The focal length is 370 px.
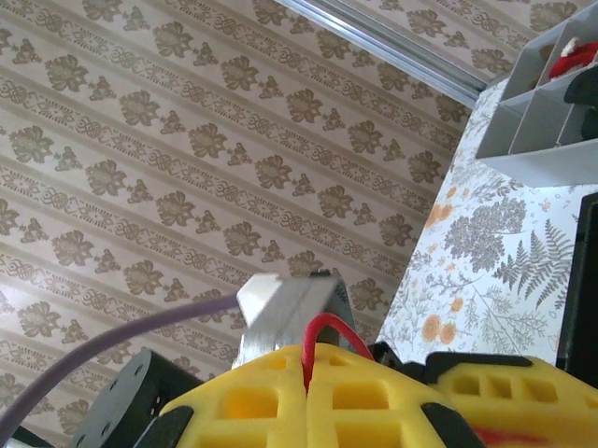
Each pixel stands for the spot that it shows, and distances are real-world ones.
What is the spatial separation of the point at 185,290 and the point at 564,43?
660 mm

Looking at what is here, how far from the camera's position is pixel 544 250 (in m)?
0.380

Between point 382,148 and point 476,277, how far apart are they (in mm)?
349

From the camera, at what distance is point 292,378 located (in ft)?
0.238

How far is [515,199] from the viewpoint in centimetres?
45.8

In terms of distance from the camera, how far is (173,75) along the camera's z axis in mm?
673

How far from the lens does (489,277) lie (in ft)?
1.448

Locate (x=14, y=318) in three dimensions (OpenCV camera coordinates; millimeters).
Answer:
(-518, 171, 650)

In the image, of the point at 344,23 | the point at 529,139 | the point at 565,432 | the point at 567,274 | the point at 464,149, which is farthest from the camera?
the point at 344,23

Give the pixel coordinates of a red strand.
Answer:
(309, 343)

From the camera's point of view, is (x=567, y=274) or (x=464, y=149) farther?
(x=464, y=149)

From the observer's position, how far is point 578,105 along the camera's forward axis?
312 millimetres

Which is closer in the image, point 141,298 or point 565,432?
point 565,432

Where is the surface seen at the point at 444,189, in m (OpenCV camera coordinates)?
(0.255, -0.062, 0.651)

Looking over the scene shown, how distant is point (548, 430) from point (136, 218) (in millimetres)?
681

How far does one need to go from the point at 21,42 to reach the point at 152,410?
0.752 metres

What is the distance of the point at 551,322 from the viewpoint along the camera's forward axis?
1.100 feet

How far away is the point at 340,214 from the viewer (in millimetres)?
722
